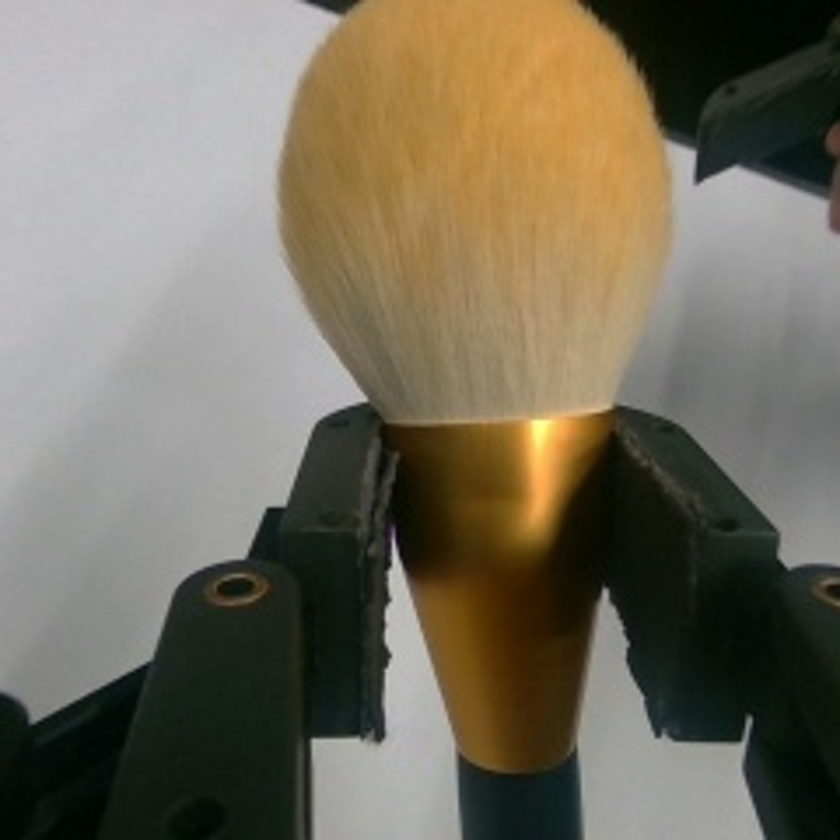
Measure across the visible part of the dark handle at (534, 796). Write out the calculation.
True size ≈ 1.4 cm
Edges: (460, 796), (579, 796)
Size in pixels = 579 - 460 = 119 px
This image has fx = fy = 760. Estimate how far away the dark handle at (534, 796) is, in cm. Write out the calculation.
Depth = focal length * true size / size in pixels = 760 * 1.4 / 119 = 8.9 cm
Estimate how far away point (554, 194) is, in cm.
7.1
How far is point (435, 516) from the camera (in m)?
0.08
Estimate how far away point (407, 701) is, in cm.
20.0
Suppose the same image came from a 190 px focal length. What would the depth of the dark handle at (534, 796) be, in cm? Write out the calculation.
Depth = focal length * true size / size in pixels = 190 * 1.4 / 119 = 2.2 cm
